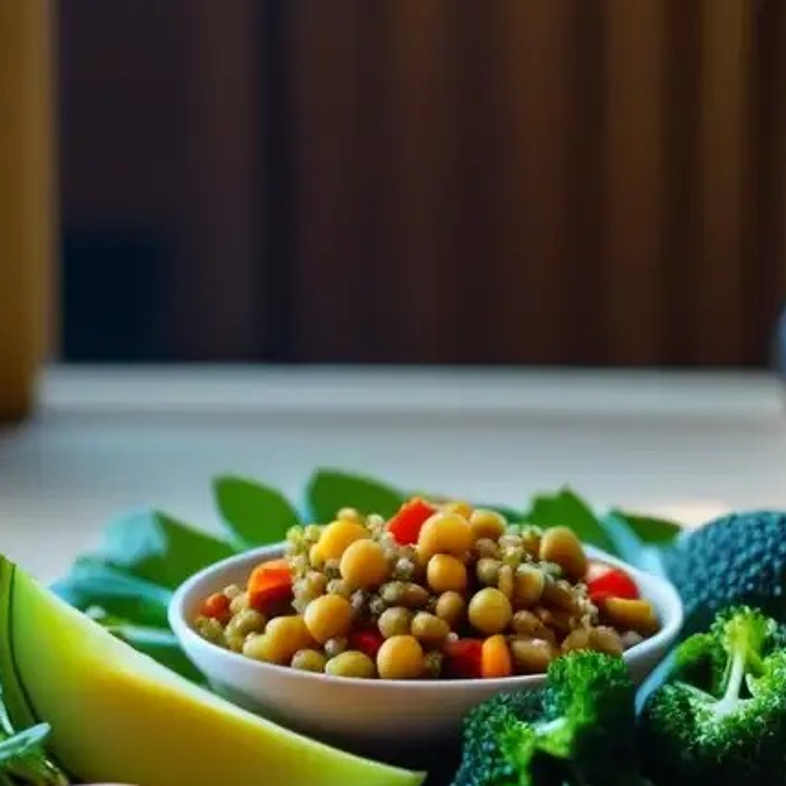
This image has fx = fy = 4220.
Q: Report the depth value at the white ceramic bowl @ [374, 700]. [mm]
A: about 901 millimeters
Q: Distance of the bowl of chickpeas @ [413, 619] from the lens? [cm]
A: about 90.9 centimeters
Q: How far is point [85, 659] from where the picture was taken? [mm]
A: about 904 millimeters
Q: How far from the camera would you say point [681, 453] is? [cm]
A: about 134.3 centimeters
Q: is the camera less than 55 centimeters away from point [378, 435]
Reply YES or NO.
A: NO
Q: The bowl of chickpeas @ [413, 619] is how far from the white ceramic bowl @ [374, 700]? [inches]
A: about 0.8 inches
